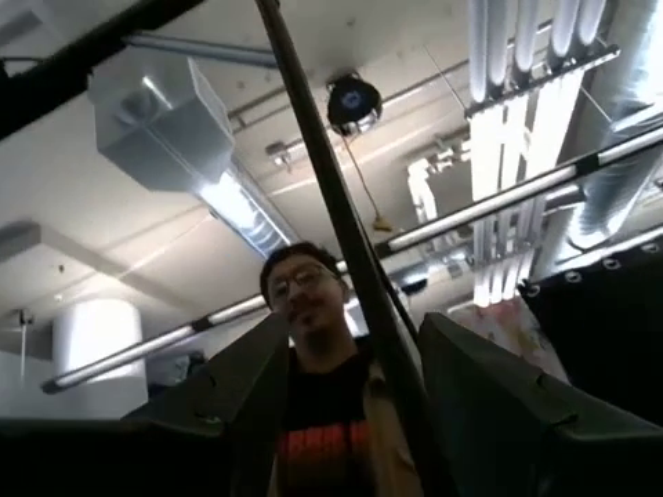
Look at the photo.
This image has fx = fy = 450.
The range offset of point (184,203) beyond point (640,308) is sixty-five centimetres.
The distance of point (184,203) from point (640,308) is about two hundred twenty-seven centimetres.
A string stretched from point (430,120) to point (184,127) would measure one hundred thirty-seven centimetres.
Point (430,120) lies at roughly two hundred forty-eight centimetres from the camera.
Measured from the camera, the farther of point (351,72) and point (184,127) is point (351,72).
